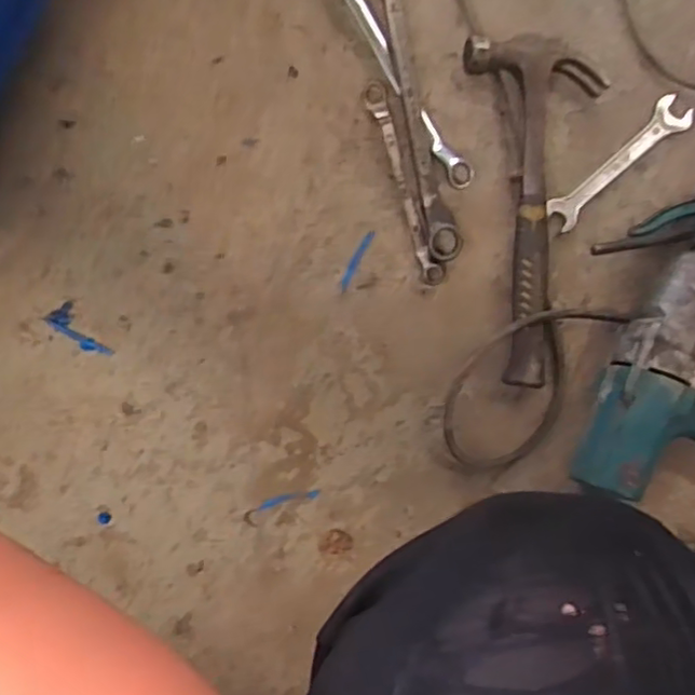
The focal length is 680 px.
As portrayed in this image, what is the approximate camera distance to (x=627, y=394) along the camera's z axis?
2.031 ft

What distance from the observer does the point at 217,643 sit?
0.633m

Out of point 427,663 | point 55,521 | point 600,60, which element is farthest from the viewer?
point 600,60

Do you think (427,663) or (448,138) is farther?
(448,138)

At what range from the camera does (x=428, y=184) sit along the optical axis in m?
0.682

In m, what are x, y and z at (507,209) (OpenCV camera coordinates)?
(0.151, -0.125, 0.683)

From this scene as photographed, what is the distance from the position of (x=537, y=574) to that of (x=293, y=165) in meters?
0.539

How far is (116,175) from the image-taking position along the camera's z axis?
25.89 inches

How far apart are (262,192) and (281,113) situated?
0.073m

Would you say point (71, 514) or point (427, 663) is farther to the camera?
point (71, 514)

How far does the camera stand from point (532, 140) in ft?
2.222

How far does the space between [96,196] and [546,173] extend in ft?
1.406

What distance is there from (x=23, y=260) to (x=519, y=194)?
469mm

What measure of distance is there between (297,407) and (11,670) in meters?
0.447

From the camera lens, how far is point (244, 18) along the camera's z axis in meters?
0.685

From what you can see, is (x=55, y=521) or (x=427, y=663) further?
(x=55, y=521)

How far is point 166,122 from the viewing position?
26.29 inches

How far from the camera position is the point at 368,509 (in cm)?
66.3

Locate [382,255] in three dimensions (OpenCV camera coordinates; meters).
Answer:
(0.032, -0.083, 0.675)

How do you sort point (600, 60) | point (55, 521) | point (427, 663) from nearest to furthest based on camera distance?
point (427, 663), point (55, 521), point (600, 60)

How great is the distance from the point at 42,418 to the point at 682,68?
2.273 feet

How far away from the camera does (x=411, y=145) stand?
679 mm

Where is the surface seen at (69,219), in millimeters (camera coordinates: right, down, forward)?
(-261, -115, 656)
